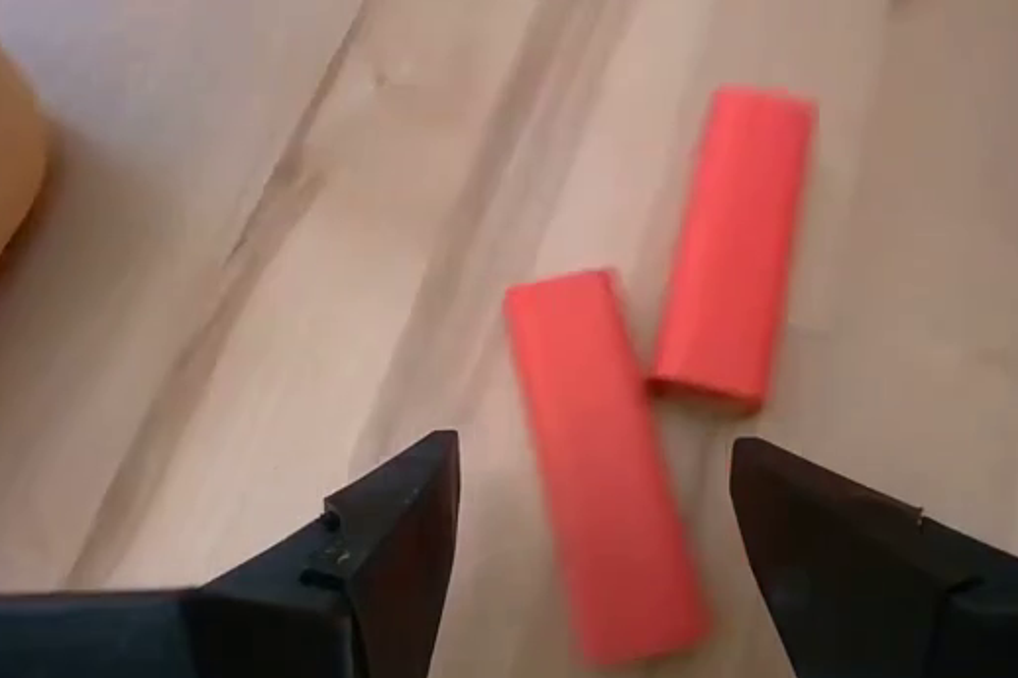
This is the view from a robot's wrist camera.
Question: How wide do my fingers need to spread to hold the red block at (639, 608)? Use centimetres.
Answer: That'd be about 2.4 centimetres.

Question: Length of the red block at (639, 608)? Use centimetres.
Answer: I'd guess 7.8 centimetres.

